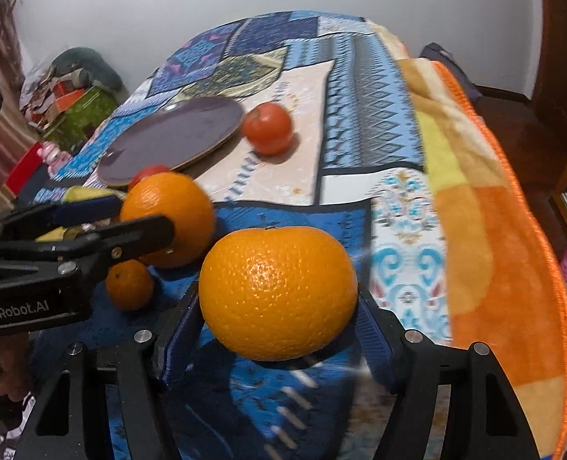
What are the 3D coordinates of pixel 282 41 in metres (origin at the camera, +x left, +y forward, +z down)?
(-0.001, 0.414, -0.394)

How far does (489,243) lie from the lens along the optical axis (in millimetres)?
120

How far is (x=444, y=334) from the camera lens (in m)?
0.101

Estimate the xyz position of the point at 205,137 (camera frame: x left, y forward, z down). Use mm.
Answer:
(88, 259, -104)

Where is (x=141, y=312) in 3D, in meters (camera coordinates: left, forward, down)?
(0.095, 0.142, 0.056)

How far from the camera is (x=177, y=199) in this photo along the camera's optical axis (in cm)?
13.5

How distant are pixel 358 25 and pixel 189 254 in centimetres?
59.3

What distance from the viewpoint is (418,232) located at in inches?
5.46

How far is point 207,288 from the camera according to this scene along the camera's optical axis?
0.292 feet

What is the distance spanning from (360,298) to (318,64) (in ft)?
1.206

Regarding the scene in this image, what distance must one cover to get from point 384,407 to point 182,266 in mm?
144

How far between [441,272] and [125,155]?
348 millimetres

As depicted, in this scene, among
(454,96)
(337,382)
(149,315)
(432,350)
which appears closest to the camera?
(432,350)

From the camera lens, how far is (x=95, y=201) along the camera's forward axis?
13.8 centimetres

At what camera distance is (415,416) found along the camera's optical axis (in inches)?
1.59

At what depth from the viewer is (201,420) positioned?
0.284 feet

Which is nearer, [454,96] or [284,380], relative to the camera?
[284,380]

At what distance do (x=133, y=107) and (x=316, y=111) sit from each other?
1.692 feet

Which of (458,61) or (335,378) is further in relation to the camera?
(458,61)

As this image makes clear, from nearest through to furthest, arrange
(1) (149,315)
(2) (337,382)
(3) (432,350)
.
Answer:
(3) (432,350) < (2) (337,382) < (1) (149,315)

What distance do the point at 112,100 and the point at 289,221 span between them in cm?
184.8

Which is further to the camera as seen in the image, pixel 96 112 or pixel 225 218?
pixel 96 112

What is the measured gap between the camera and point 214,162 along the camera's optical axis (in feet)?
0.749
